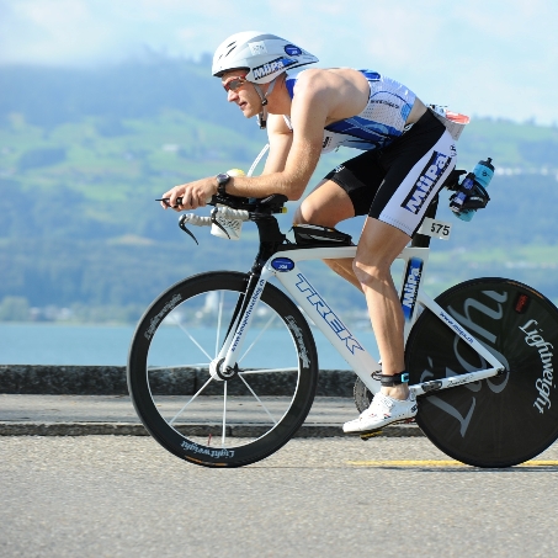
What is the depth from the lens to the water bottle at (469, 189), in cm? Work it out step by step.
Opposite edges: (493, 166), (455, 215)
Actual size across the view ~ 28.6 cm
Size in the image = sqrt((493 - 455)**2 + (215 - 166)**2) = 62 px
Focal length ~ 2700 px
Distance = focal length * actual size / size in the image = 2700 * 28.6 / 62 = 1245.5 cm
